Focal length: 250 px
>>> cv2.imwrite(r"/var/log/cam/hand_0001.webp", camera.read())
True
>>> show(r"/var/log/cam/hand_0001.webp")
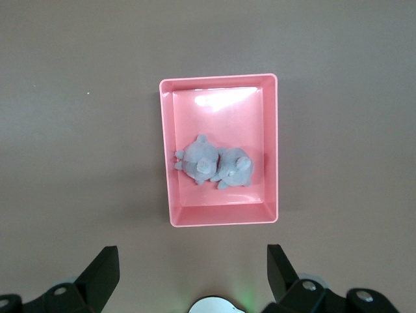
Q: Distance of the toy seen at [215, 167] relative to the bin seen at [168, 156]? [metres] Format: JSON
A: {"estimate_m": 0.110}
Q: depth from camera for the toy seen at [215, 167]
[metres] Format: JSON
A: {"estimate_m": 0.582}
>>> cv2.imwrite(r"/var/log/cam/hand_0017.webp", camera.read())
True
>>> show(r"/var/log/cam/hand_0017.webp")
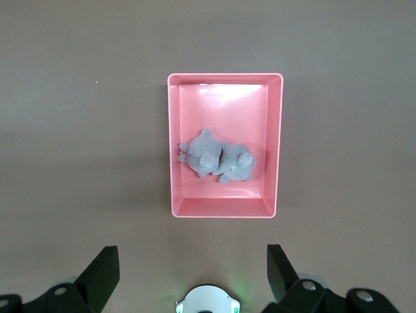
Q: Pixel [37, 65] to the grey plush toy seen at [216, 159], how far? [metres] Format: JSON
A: {"estimate_m": 0.501}
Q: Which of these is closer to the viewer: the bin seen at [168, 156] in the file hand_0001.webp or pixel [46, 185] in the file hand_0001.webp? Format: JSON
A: {"estimate": "bin seen at [168, 156] in the file hand_0001.webp"}
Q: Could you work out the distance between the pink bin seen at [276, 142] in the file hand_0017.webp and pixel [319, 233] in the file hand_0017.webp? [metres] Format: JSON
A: {"estimate_m": 0.312}
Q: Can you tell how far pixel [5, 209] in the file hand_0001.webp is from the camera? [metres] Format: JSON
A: {"estimate_m": 0.670}
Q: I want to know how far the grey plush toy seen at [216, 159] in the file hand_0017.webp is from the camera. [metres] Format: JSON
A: {"estimate_m": 0.587}
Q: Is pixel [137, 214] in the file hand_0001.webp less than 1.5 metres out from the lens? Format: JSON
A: {"estimate": true}
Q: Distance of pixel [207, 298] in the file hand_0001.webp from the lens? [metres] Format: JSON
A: {"estimate_m": 0.705}
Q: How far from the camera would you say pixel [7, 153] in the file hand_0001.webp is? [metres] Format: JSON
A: {"estimate_m": 0.644}
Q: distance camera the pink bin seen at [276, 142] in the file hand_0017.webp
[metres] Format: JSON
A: {"estimate_m": 0.568}
